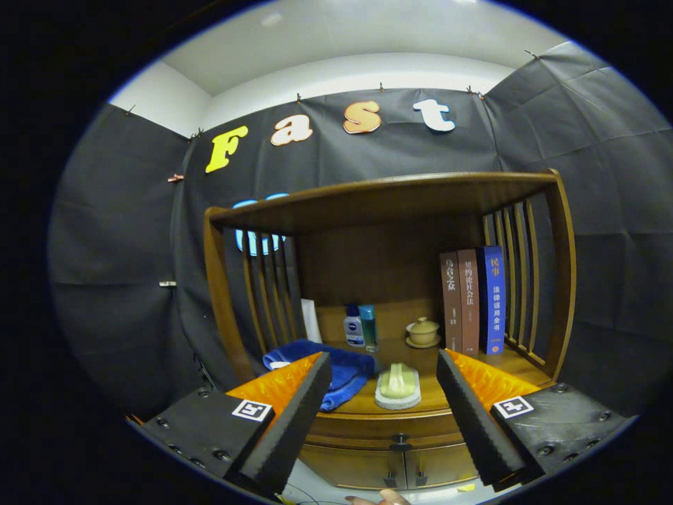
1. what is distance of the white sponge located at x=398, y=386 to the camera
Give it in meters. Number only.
0.285
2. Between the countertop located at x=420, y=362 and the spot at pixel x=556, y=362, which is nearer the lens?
spot at pixel x=556, y=362
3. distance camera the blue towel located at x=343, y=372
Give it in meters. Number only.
0.354
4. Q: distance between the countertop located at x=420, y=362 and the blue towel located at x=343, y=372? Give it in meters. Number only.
0.184
